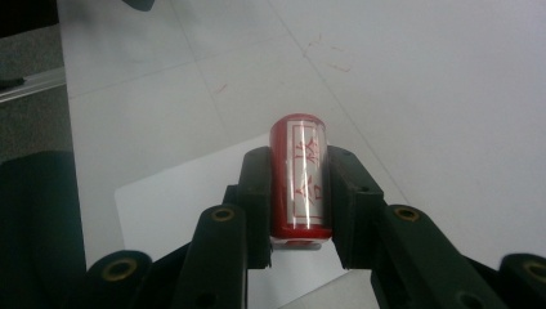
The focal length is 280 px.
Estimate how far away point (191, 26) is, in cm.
26.7
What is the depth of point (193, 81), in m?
0.233
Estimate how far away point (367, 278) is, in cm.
16.2
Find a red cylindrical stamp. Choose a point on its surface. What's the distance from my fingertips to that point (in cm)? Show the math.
Where the fingertips would meet: pixel (294, 170), depth ≈ 11.2 cm
Red cylindrical stamp: pixel (300, 189), depth ≈ 8.9 cm
Forward = object depth − fingertip depth = 8.9 − 11.2 = -2.3 cm
Right of the fingertips ≈ 0.0 cm
Down from the fingertips ≈ 0.5 cm
Total distance = √(forward² + right² + down²) = √((-2.3)² + 0.0² + 0.5²) = 2.4 cm
